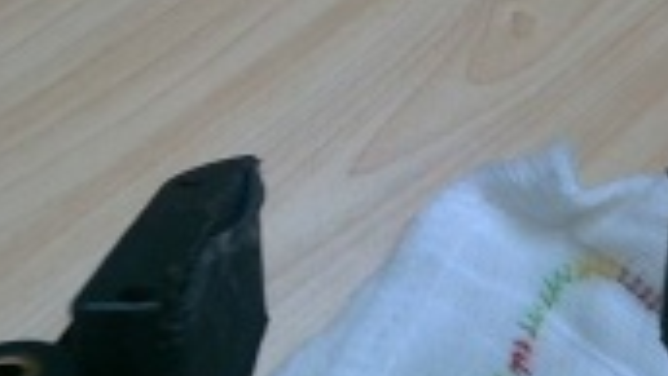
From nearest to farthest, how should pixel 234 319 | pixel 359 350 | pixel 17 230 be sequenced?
pixel 234 319 < pixel 359 350 < pixel 17 230

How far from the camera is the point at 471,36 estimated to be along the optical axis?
0.703 feet

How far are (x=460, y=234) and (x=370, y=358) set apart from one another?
3.4cm

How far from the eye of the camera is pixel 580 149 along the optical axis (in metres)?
0.191

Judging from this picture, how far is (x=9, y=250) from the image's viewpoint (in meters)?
0.188

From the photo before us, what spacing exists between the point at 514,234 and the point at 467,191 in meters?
0.015

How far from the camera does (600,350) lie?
0.162 m

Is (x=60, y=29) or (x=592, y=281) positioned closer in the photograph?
(x=592, y=281)

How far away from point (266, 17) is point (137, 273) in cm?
15.0

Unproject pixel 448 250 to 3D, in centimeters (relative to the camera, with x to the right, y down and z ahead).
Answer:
(2.5, 1.3, 17.8)

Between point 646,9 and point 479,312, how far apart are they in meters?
0.100

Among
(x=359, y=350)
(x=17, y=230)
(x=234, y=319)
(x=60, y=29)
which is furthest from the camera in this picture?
(x=60, y=29)

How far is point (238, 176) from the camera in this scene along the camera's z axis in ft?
0.358

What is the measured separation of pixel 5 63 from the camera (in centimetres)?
22.0

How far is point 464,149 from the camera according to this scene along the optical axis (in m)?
0.194

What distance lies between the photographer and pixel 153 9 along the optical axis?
0.228 m

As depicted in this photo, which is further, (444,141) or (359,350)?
(444,141)

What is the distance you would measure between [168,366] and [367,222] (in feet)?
0.360

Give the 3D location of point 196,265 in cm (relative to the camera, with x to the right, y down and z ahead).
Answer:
(-1.3, 0.8, 8.4)

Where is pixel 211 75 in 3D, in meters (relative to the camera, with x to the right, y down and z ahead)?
(-0.029, -0.027, 0.213)

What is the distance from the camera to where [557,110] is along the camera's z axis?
0.651 ft
